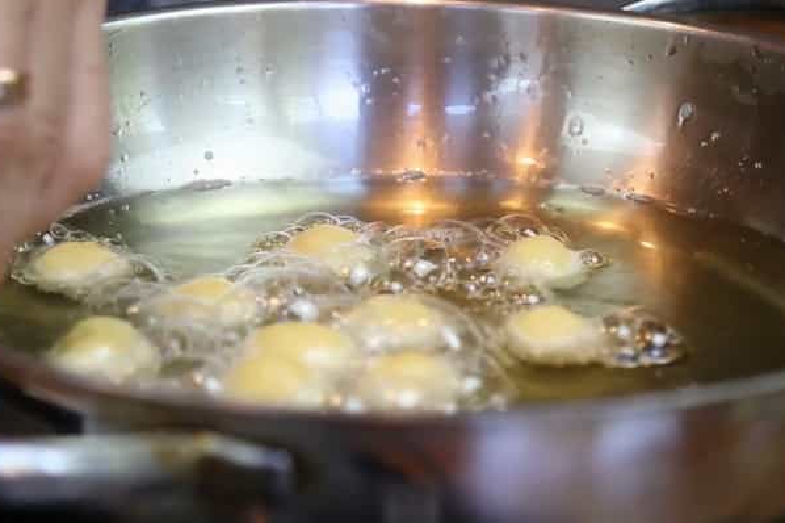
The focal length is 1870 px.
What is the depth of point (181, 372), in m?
0.520
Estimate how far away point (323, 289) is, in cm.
56.3
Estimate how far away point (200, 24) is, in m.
0.636
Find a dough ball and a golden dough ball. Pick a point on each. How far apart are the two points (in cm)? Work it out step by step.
Dough ball: pixel (105, 350), depth: about 51.6 cm
Golden dough ball: pixel (306, 346), depth: about 51.4 cm
Offset across the image: about 5.6 cm
Depth offset = 51.6 - 51.4 = 0.2 cm
Straight-line distance = sqrt(offset across the image^2 + depth offset^2) = sqrt(5.6^2 + 0.2^2) = 5.6 cm
